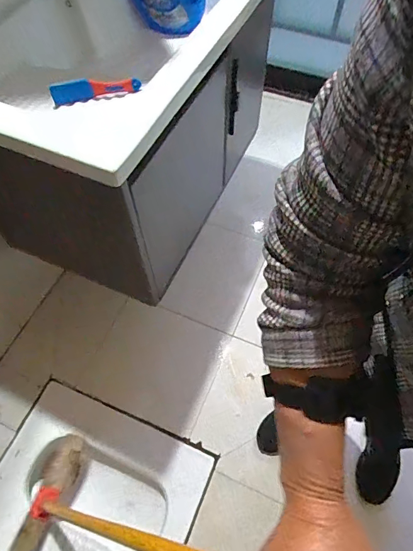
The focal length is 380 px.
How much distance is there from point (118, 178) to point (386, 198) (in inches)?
18.21

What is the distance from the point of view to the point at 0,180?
0.793 m

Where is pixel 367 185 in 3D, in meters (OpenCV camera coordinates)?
(0.096, -0.053, 0.229)

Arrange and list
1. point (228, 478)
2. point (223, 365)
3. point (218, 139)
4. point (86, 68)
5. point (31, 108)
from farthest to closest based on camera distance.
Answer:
point (223, 365) > point (228, 478) > point (218, 139) > point (86, 68) > point (31, 108)

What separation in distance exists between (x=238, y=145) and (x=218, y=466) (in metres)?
1.001

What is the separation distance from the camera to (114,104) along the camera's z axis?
70.7cm

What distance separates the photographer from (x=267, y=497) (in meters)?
1.100

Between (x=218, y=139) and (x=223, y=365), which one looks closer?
(x=218, y=139)

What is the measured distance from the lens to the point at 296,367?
0.323 metres

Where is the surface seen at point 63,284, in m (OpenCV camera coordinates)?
(-0.476, 0.030, 1.280)

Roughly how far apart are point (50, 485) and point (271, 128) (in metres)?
1.447

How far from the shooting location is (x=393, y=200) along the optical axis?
22.5 cm

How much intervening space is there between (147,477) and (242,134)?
110.3 cm

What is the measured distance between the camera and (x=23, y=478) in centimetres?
111.6

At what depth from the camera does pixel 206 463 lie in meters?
1.148

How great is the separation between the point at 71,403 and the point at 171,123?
2.999ft

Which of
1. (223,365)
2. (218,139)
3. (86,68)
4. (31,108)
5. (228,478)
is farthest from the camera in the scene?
(223,365)

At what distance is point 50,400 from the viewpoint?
1.177 m

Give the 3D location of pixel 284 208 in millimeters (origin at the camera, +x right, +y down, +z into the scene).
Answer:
(61, -53, 302)

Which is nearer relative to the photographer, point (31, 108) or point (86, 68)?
point (31, 108)

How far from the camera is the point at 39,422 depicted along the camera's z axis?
114.6 centimetres

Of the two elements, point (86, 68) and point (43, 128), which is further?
point (86, 68)

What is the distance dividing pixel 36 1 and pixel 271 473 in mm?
1262
